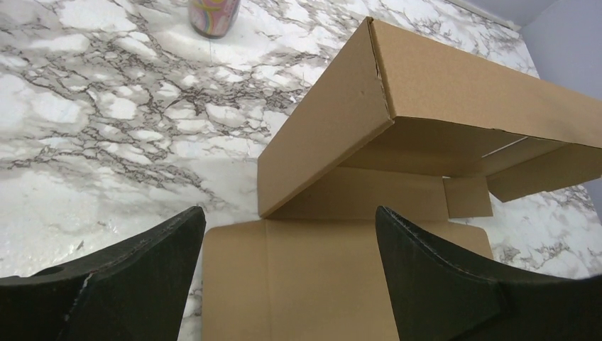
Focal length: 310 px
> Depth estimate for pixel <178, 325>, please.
11.8 centimeters.
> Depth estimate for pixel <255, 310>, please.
25.7 centimeters.
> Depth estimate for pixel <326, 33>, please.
41.7 centimeters.
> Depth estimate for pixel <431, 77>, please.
16.1 centimeters.
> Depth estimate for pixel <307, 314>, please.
27.5 centimeters.
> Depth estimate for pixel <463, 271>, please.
7.3 centimeters.
